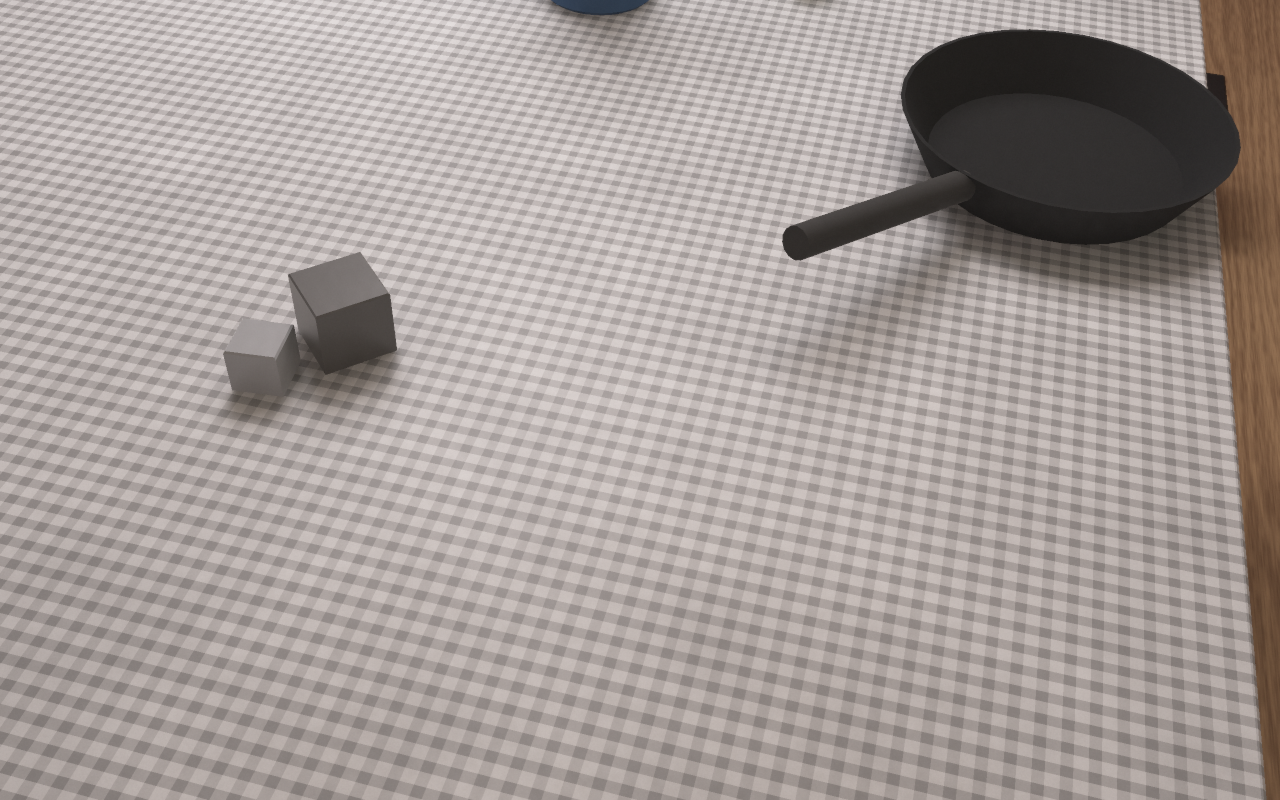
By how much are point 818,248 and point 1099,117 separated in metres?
0.359

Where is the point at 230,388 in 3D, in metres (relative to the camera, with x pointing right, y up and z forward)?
(-0.245, 0.007, 0.802)

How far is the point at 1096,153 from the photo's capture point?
1.006 metres

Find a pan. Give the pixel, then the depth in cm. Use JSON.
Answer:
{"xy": [1047, 142], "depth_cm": 101.4}

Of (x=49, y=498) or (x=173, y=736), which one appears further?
(x=49, y=498)

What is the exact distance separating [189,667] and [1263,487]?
147.5cm

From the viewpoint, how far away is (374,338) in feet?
2.670

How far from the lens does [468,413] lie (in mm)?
794

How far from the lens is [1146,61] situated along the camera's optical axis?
1.031m

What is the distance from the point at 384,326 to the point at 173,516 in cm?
16.8

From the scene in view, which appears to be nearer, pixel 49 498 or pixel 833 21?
pixel 49 498

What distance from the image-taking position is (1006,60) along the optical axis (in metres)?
1.056

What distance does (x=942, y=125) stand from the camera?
3.367 feet

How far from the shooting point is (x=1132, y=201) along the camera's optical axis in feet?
3.160

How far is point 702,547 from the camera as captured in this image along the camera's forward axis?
2.385 feet

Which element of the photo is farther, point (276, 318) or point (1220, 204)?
point (1220, 204)

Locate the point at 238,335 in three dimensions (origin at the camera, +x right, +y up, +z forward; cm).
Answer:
(-23.6, 3.8, 78.9)

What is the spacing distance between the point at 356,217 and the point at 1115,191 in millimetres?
542
